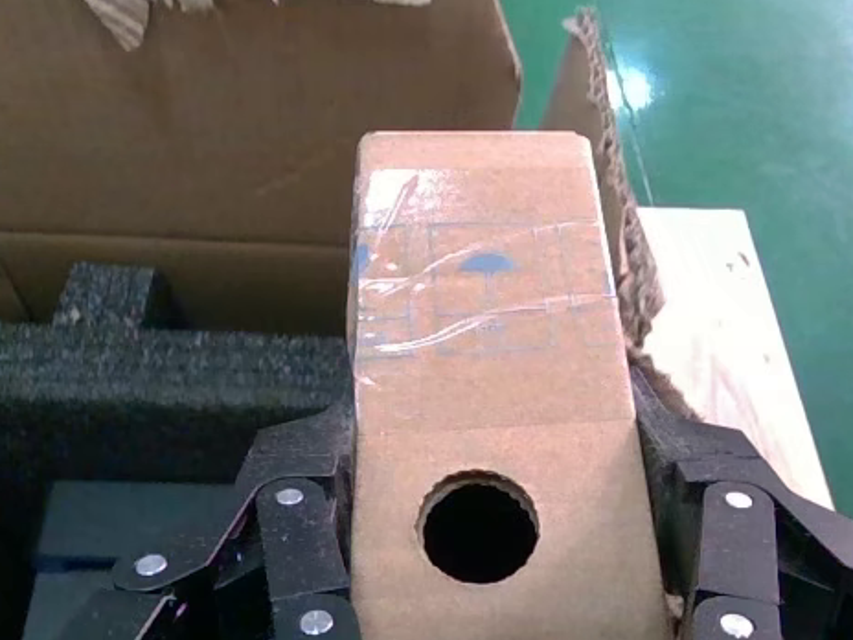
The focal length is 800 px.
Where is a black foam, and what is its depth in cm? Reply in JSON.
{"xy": [85, 398], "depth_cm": 35.4}
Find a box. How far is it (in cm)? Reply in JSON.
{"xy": [111, 113], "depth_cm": 32.1}
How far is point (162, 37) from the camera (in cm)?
28.8
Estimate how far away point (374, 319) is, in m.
0.150
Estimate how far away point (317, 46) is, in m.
0.290
